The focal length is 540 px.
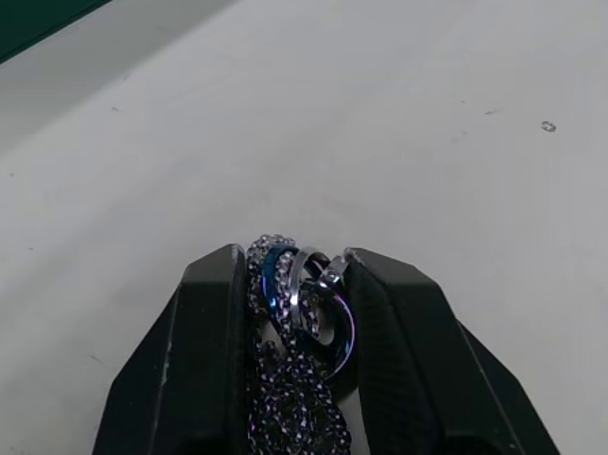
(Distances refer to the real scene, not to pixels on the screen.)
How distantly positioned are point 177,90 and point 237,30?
0.101ft

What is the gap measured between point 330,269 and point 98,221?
4.8 cm

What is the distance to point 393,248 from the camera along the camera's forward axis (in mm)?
110

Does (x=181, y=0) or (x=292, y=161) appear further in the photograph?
(x=181, y=0)

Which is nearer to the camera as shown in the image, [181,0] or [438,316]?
[438,316]

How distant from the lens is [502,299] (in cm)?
10.6

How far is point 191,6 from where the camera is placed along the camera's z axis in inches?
6.07

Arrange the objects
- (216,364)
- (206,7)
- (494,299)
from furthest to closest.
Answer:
(206,7) → (494,299) → (216,364)

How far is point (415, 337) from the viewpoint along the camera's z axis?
70 mm

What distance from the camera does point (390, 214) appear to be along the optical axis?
0.374 ft

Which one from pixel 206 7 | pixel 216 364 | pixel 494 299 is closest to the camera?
pixel 216 364

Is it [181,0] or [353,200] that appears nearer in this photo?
[353,200]

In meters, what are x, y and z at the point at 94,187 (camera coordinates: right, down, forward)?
(-0.044, -0.008, 0.109)

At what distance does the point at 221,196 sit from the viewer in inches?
4.39

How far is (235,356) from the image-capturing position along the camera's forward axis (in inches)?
2.58

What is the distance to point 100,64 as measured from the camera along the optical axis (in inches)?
5.24

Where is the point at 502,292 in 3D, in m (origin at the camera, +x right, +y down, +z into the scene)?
(0.038, 0.013, 0.107)

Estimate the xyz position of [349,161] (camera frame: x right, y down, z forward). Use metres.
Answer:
(0.010, -0.015, 0.121)

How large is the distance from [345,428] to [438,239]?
4.6 centimetres

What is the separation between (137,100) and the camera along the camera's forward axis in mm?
126

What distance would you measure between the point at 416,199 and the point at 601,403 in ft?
0.164

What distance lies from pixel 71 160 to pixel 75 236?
0.066 ft

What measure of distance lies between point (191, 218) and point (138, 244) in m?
0.012
